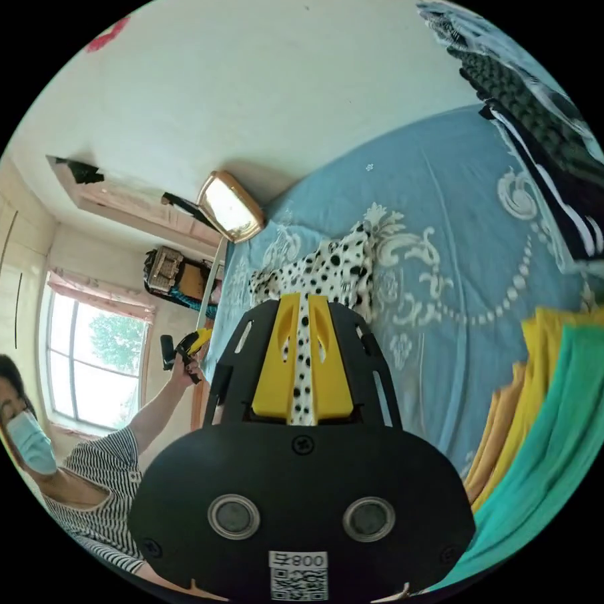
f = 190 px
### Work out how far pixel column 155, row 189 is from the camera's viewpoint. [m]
0.861 m.

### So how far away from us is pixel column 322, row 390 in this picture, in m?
0.066 m.

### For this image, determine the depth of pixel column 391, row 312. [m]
0.301 m.

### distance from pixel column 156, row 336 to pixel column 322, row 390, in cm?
328.3 cm.

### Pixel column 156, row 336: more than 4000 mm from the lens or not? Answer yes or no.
No.

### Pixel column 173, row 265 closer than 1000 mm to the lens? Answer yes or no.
No.

